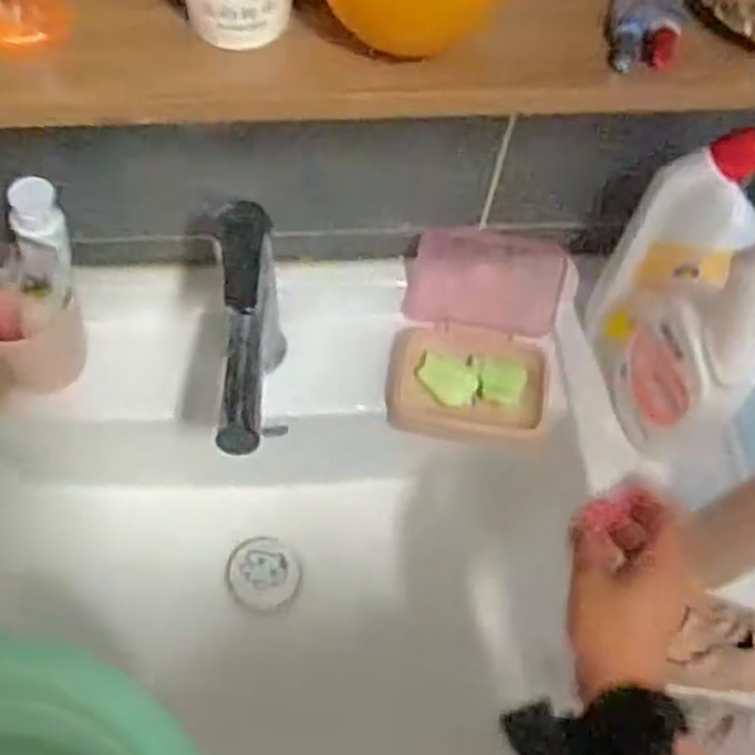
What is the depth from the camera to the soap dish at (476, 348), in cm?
71.1
